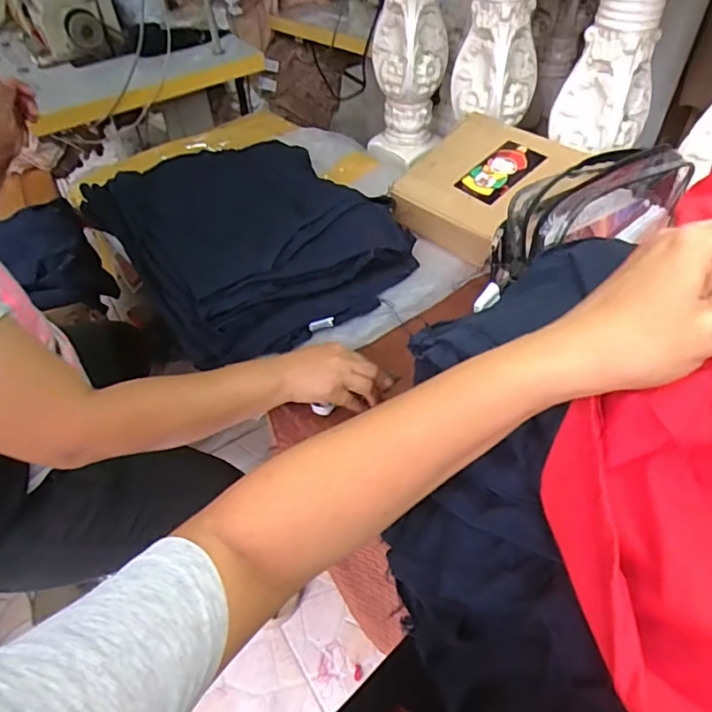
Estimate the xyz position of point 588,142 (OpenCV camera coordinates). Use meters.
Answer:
(0.350, -0.321, 0.807)

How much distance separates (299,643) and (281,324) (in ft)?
2.37

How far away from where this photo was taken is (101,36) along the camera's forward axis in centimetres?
129.0

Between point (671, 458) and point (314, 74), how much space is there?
5.935 feet

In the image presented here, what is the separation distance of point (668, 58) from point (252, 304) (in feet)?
3.77

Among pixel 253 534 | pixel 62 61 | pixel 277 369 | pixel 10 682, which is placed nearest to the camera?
pixel 10 682

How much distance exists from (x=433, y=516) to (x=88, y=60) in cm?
138.0

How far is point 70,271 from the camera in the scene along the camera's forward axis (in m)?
1.15

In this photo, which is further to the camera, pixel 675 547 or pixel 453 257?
pixel 453 257

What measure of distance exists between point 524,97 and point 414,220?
1.018 ft

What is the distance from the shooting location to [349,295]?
76.0 cm

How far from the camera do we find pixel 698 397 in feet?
0.93

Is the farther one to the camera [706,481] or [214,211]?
[214,211]

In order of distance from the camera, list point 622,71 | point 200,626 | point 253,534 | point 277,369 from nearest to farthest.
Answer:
1. point 200,626
2. point 253,534
3. point 277,369
4. point 622,71

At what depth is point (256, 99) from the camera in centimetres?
168.0

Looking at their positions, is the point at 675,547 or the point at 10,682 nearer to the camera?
the point at 10,682

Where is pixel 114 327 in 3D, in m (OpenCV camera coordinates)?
(-0.473, -0.056, 1.050)

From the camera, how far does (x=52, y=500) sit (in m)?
0.67

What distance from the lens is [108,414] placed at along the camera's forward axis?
521mm

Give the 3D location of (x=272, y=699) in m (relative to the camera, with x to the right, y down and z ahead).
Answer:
(-0.161, 0.662, 1.035)

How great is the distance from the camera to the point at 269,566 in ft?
1.00

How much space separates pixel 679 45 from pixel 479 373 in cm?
131.7

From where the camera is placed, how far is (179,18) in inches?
56.68
